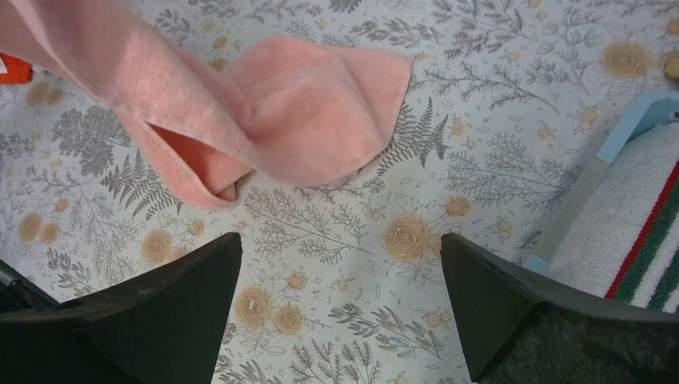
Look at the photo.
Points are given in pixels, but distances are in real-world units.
The segment joining the spot at <260, 196> and the spot at <634, 141> has a length of 0.34 m.
The camera's distance to the spot at <105, 325> comes out to 0.06 m.
The photo places the spot at <260, 196> at a depth of 0.39 m.
The spot at <481, 53> is at a depth of 0.37 m.
The spot at <388, 273> appears at a camera distance of 0.33 m.
Measured from the camera, the spot at <302, 262> is 0.36 m away.
